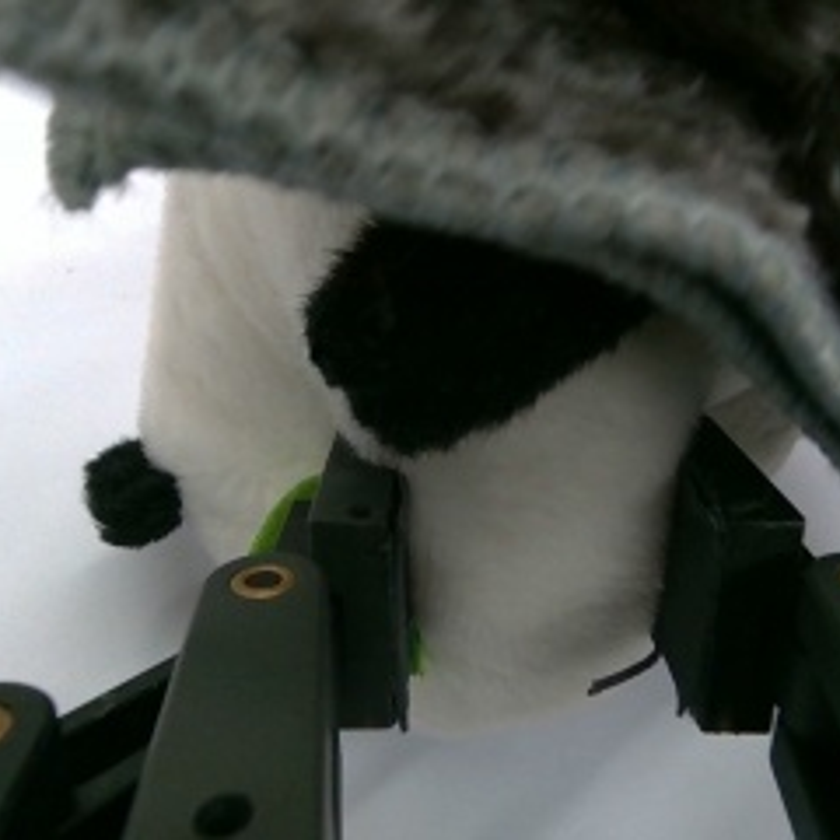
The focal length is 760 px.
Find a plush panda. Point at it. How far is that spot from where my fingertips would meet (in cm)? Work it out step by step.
Where the fingertips would meet: pixel (519, 470), depth ~ 11.4 cm
Plush panda: pixel (502, 376), depth ~ 7.6 cm
Ahead = object depth - fingertip depth = 7.6 - 11.4 = -3.8 cm
Right of the fingertips ~ -0.5 cm
Down from the fingertips ~ -1.2 cm
Distance = sqrt(ahead**2 + right**2 + down**2) = sqrt((-3.8)**2 + (-0.5)**2 + (-1.2)**2) = 4.0 cm
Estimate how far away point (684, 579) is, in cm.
8.3
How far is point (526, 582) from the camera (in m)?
0.089
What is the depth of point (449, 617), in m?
0.092
